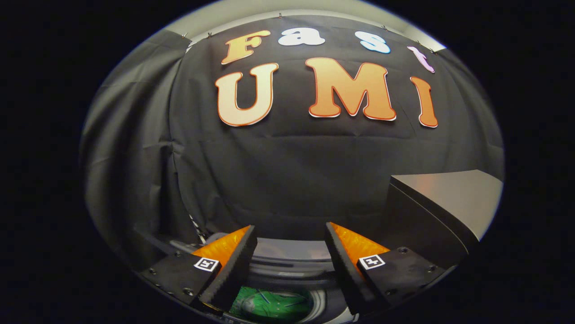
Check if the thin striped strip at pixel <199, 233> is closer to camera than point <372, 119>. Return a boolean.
false
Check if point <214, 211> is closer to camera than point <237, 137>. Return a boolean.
false
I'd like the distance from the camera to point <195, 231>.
about 63.0 centimeters
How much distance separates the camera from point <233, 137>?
about 57.1 centimeters
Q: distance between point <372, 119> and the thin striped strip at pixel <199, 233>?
about 105.3 centimeters
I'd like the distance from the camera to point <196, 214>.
about 61.3 centimeters
